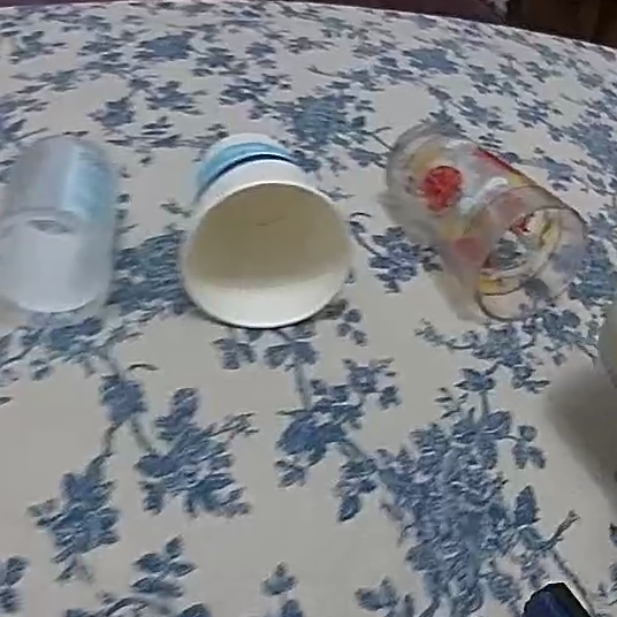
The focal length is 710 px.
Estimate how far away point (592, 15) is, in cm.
80.6
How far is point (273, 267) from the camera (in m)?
0.30
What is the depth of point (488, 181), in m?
0.30
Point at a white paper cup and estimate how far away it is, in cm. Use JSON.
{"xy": [268, 250], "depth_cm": 29.0}
